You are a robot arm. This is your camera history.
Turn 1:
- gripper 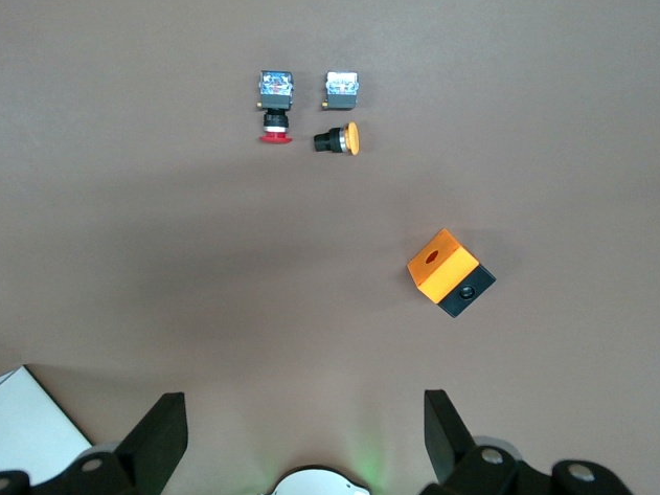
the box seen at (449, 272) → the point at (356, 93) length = 23.2 centimetres
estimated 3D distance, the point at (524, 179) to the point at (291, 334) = 37.9 centimetres
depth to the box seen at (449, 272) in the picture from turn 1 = 47.8 centimetres
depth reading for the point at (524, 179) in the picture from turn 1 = 51.3 centimetres
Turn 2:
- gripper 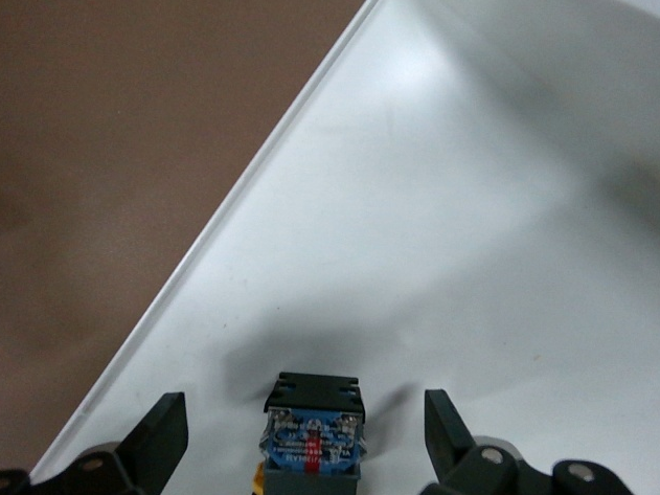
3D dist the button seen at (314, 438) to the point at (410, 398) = 6.0 centimetres
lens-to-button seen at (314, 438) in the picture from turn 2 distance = 15.2 centimetres
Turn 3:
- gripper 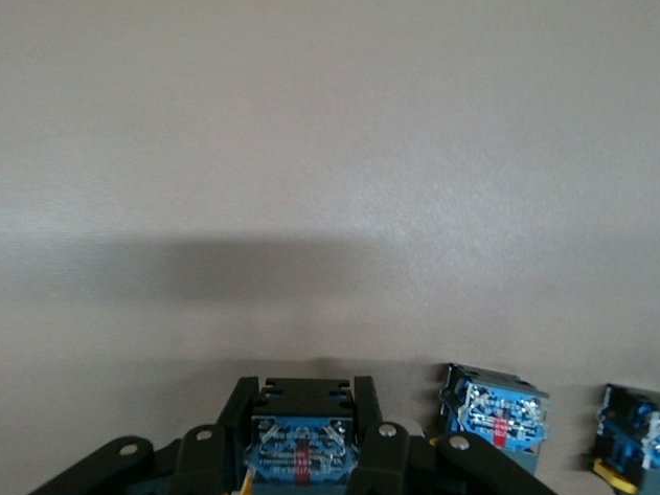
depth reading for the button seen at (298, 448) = 12.6 centimetres
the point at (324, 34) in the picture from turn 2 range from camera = 21.9 centimetres
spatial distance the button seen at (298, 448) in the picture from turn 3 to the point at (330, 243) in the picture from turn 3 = 8.7 centimetres
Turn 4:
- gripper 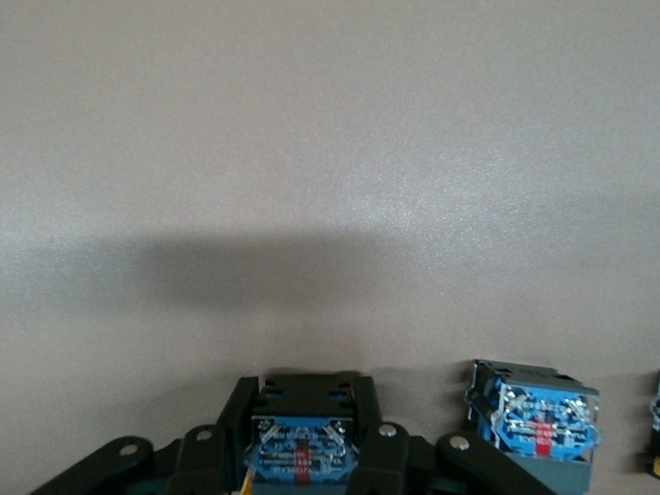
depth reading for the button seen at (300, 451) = 12.8 centimetres
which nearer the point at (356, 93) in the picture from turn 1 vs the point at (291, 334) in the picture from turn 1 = the point at (356, 93) in the picture from turn 1
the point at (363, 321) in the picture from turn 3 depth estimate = 18.3 centimetres
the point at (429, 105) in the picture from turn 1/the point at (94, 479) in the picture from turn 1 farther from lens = the point at (429, 105) in the picture from turn 1
